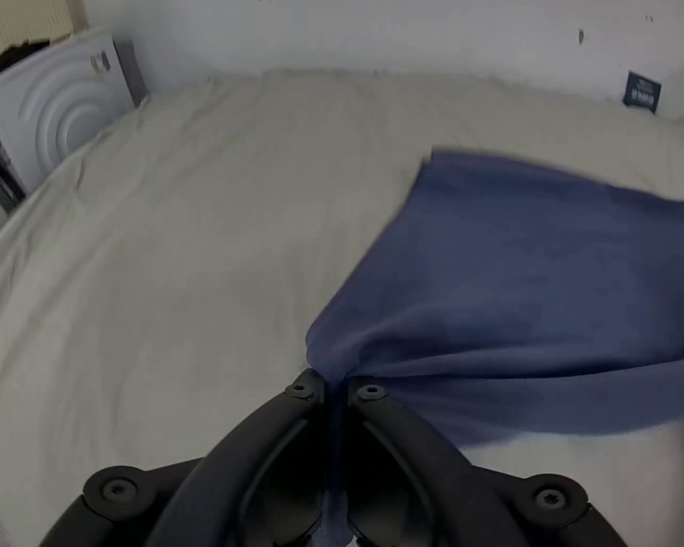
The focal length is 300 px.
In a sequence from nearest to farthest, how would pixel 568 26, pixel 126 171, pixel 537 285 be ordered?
pixel 537 285 → pixel 126 171 → pixel 568 26

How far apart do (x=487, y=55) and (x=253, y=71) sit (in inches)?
30.67

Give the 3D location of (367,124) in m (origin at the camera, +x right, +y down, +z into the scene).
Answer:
(0.042, -0.241, 0.445)

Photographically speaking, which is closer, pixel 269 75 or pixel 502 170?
pixel 502 170

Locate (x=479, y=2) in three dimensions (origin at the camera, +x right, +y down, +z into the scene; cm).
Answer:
(39.7, -74.9, 54.7)

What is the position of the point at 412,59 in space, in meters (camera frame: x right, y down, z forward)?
(0.218, -0.641, 0.738)

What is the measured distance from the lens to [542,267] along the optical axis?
0.808 ft

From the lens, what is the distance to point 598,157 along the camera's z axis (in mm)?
367

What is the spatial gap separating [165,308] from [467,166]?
35.5cm

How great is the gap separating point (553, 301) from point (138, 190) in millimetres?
548

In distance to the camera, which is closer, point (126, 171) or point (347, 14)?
point (126, 171)

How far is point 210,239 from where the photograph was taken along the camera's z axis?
303 millimetres

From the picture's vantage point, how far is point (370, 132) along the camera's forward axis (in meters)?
0.426

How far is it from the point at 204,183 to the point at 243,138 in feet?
0.437

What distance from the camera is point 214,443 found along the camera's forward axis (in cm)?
18.3

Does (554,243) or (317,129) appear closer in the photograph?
(554,243)

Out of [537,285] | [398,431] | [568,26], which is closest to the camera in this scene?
[398,431]

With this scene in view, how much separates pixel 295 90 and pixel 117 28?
39.58 inches

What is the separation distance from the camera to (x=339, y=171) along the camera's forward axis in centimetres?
36.1

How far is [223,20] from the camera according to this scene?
709 millimetres

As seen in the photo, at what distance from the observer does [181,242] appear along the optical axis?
0.306 m

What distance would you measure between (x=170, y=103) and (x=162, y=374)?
0.794 metres

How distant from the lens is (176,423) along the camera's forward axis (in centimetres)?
19.0
